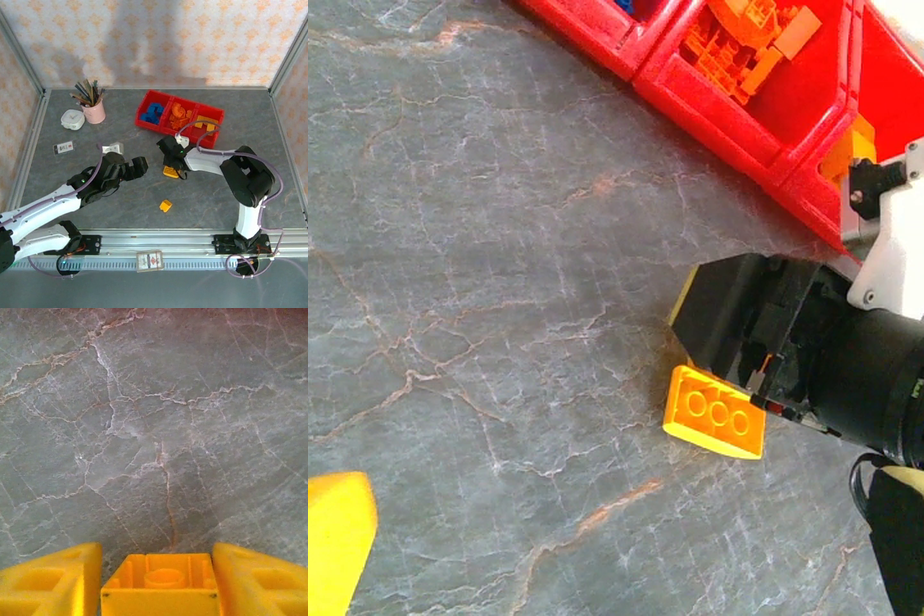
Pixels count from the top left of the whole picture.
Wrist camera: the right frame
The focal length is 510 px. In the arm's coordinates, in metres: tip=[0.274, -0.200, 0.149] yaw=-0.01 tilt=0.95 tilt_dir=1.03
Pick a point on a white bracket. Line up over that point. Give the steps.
White bracket: at (900, 251)
Spot straight below the gripper: (424, 490)
Error right in the image ≈ 0.147 m
Error up in the image ≈ 0.091 m
Image right, in the arm's axes = (cos(yaw), sin(yaw)) = (cos(-0.01), sin(-0.01)) = (1.000, -0.010)
Image up, in the arm's axes = (-sin(yaw), cos(yaw)) = (0.010, 1.000)
Move = error right * image right + error up * image up = 0.147 * (1.000, -0.010) + 0.091 * (0.010, 1.000) = (0.148, 0.090) m
New position = tip + move = (0.274, -0.200) + (0.148, 0.090) = (0.422, -0.110) m
Distance to move = sqrt(0.148^2 + 0.090^2) = 0.173 m
Lined up to begin with (within 0.02 m)? 0.173 >= 0.02, so no
